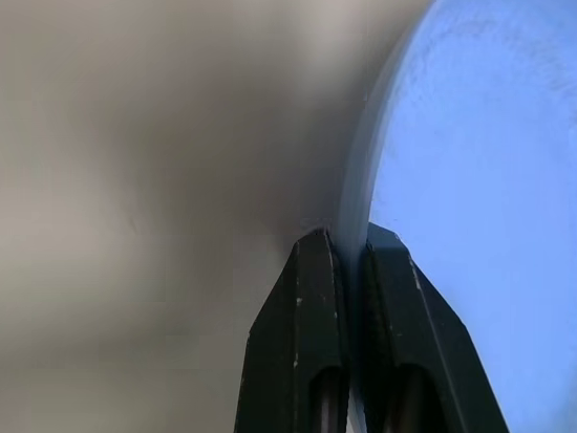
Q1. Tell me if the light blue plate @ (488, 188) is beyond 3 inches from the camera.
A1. yes

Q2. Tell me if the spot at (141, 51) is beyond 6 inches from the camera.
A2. no

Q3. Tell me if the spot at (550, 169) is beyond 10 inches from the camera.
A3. no

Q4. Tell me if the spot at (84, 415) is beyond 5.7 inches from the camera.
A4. no

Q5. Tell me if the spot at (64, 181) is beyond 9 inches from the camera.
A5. no

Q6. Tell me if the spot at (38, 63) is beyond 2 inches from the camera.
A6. yes

